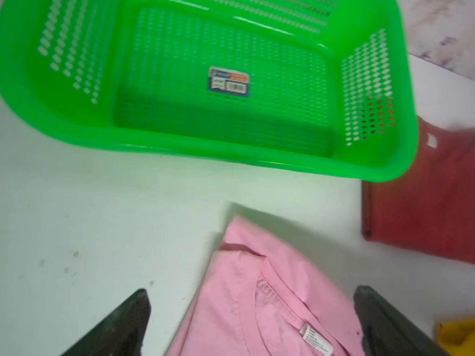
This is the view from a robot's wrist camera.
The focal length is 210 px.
How far left or right should I steer the arm to line up with the basket at column 218, row 151? (Unit: metres) A rough figure will do. 0.03m left
How far in the gripper's pointing direction does the basket at column 218, row 151 lie beyond the fingertips? (Unit: metres) A rough figure will do. 0.10m
How far the fingers are from the pink t-shirt at column 259, row 318? (Unit: metres) A rough figure will do. 0.17m
by how far is the basket at column 218, row 151 above or below the gripper axis in the wrist cam image
(Unit: metres) A rough figure will do. 0.03m up
